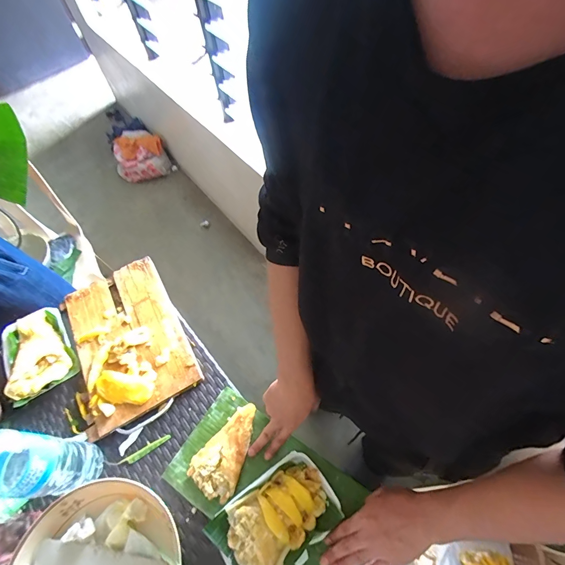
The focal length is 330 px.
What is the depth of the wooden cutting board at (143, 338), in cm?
68.9
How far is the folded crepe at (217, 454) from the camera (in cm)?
56.6
